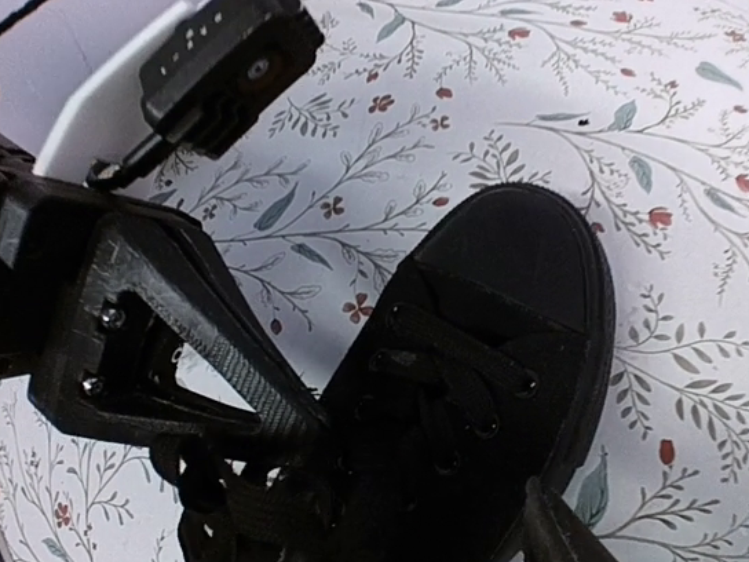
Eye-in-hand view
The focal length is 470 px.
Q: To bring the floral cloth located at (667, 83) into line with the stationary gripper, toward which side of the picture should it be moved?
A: Left.
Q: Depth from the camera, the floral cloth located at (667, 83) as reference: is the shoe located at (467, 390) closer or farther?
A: Closer.
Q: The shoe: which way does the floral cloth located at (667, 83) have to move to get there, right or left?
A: Left.
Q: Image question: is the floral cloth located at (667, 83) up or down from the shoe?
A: Up.
